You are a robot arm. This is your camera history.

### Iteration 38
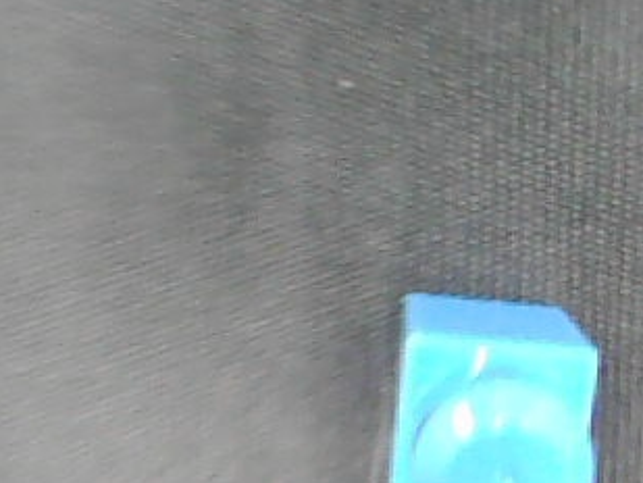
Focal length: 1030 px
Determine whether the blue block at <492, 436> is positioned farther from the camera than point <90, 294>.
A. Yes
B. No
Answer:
B. No
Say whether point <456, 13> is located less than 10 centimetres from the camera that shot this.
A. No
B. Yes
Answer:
A. No

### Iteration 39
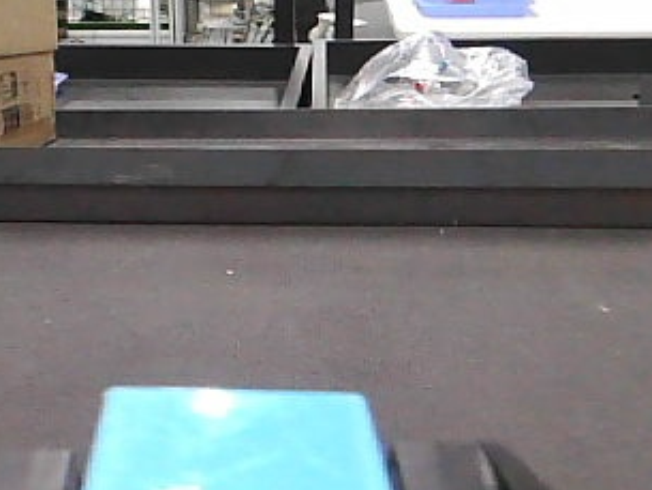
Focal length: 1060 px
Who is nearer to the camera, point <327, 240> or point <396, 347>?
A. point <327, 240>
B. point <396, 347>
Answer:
B. point <396, 347>

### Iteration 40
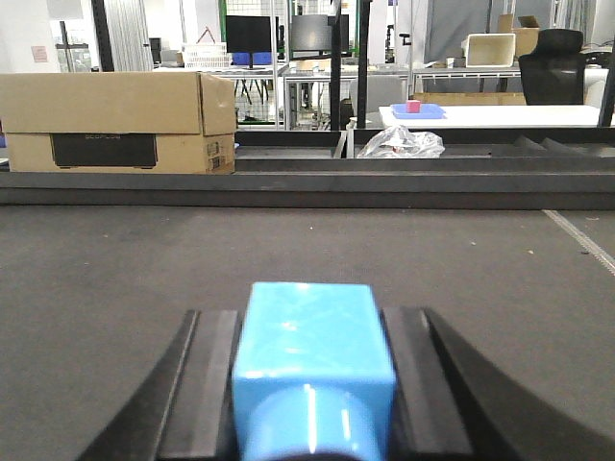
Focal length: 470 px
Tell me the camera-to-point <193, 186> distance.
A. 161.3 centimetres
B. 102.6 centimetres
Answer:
B. 102.6 centimetres
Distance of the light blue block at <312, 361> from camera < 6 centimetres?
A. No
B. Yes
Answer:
A. No
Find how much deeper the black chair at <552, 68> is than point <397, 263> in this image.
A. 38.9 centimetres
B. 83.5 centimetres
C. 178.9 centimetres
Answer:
C. 178.9 centimetres
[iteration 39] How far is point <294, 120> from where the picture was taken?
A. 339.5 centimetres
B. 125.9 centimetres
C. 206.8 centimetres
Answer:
B. 125.9 centimetres

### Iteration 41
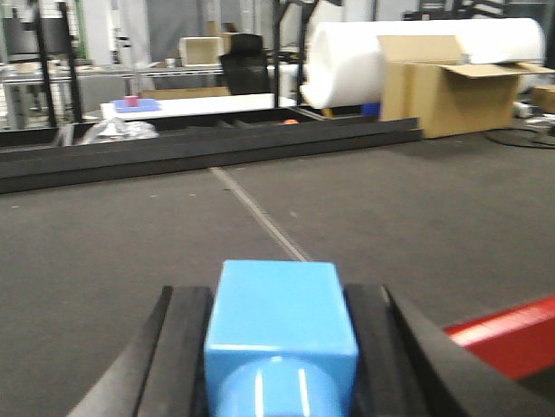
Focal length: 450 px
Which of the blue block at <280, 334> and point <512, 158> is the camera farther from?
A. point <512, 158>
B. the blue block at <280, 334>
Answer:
A. point <512, 158>
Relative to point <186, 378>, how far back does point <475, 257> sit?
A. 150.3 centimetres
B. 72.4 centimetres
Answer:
B. 72.4 centimetres
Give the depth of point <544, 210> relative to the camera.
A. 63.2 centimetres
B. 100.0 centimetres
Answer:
B. 100.0 centimetres
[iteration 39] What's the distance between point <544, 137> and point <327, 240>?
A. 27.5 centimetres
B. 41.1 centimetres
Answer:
B. 41.1 centimetres
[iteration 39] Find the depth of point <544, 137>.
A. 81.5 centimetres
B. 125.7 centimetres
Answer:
B. 125.7 centimetres
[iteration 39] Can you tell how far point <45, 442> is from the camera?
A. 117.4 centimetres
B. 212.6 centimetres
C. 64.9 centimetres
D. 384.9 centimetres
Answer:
C. 64.9 centimetres
